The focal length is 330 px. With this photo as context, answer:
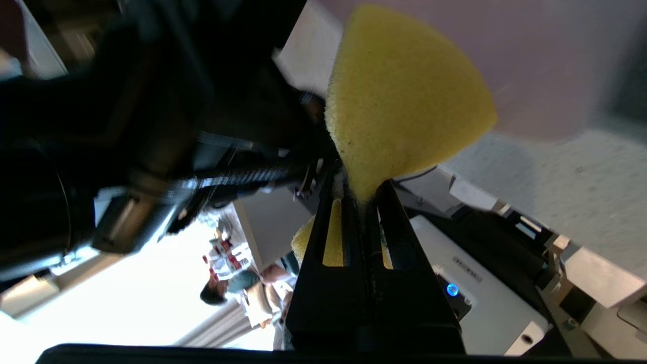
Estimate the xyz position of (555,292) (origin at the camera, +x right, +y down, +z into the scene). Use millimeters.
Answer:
(313, 151, 440)

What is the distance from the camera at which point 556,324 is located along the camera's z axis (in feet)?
1.189

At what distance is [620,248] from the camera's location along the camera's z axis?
0.236 m

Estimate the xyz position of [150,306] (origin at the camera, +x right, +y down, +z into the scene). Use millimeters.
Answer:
(-1955, 1394, 3648)

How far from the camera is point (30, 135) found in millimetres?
131

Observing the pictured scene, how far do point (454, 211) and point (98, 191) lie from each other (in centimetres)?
47.3

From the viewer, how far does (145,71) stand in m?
0.135

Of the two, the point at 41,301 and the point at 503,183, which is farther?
the point at 41,301

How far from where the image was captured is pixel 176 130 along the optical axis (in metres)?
0.148

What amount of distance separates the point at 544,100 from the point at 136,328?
14.306 feet

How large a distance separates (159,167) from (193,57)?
6.0 centimetres

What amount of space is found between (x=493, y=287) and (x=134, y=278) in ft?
13.289

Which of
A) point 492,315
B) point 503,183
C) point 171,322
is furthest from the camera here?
point 171,322

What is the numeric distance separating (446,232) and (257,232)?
131.9 cm

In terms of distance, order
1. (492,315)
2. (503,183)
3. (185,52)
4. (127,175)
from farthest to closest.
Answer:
(492,315)
(503,183)
(127,175)
(185,52)

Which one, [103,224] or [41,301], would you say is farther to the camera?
[41,301]

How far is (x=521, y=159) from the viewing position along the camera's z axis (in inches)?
10.41

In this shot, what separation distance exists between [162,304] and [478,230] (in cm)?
405.3

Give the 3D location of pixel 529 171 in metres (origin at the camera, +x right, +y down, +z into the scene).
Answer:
(0.167, -0.009, 0.264)

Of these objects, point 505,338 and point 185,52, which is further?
point 505,338

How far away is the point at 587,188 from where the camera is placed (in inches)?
9.19

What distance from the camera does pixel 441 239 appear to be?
1.399ft

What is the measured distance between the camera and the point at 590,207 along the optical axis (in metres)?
0.239
